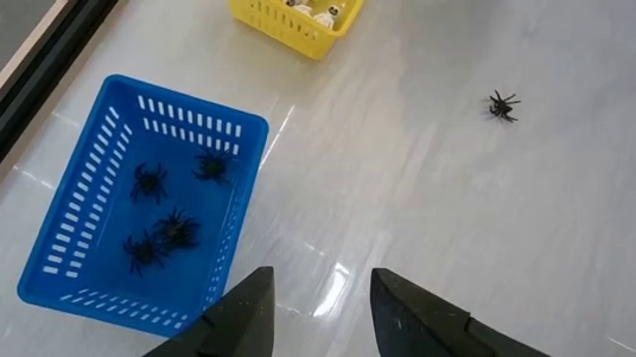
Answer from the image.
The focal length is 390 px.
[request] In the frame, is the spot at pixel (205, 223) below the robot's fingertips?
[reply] no
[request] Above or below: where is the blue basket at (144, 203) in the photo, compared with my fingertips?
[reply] above
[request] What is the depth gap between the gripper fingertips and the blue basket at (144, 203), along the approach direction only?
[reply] 0.181m
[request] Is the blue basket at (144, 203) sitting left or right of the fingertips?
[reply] left
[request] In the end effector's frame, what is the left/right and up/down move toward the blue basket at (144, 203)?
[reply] 0.121m left, 0.034m down
